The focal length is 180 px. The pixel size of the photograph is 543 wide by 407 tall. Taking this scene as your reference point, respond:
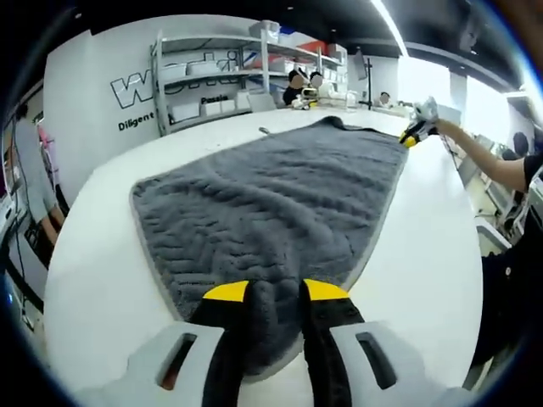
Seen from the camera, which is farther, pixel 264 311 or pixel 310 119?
pixel 310 119

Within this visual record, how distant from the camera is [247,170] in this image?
282 millimetres

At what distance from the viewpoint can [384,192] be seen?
0.219 meters

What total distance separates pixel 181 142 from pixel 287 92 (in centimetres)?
203.2

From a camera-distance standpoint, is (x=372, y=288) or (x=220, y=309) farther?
(x=372, y=288)

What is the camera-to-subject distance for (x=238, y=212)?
19.5cm

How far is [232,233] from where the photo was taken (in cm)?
16.7

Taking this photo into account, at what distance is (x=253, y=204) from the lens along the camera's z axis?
0.671 ft

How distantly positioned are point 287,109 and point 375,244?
1331 mm

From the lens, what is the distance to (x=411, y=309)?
0.089 metres

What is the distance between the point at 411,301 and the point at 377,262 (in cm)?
4.9

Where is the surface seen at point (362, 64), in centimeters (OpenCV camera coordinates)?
(102.1, -162.0, 142.6)

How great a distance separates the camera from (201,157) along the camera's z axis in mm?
383

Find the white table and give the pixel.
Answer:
(93, 280)

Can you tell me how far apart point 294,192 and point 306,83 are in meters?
2.365

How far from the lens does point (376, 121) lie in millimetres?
862

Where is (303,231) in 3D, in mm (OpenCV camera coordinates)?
(27, 27, 167)
